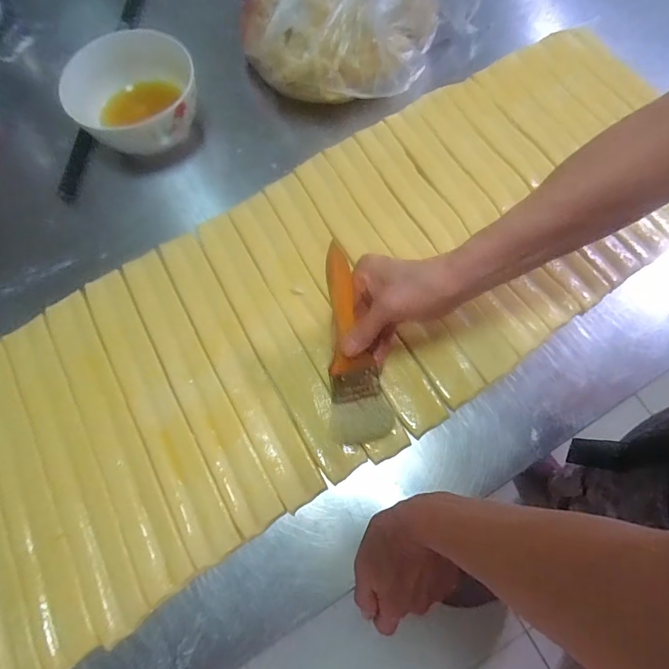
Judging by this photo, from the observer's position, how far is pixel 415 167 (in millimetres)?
539

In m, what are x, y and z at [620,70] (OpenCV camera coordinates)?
(0.377, -0.346, 0.589)

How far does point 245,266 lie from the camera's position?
1.640 feet

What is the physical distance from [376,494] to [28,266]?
458 mm

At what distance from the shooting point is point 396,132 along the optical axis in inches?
21.83

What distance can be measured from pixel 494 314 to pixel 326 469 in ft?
0.76

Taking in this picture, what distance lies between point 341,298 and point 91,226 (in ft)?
1.15

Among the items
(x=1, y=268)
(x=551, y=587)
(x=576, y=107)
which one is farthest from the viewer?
(x=576, y=107)

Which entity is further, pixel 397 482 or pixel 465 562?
pixel 397 482

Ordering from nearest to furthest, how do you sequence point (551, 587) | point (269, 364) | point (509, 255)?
point (551, 587) → point (509, 255) → point (269, 364)

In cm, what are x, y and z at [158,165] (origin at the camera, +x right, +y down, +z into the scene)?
(-21.8, -20.9, 55.6)

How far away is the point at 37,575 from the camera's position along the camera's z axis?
15.68 inches

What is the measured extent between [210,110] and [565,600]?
0.62 m

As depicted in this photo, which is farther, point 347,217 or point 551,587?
point 347,217

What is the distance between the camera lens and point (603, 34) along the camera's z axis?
62.0 cm

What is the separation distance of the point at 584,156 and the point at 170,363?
41.0 cm

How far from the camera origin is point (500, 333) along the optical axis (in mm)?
458

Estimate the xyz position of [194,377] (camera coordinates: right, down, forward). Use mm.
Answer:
(-141, 44, 452)

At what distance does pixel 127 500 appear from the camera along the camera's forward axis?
416 mm

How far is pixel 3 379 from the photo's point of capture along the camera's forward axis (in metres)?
0.46

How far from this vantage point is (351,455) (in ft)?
1.38

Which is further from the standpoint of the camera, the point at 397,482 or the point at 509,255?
the point at 397,482

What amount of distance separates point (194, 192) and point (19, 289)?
228 millimetres
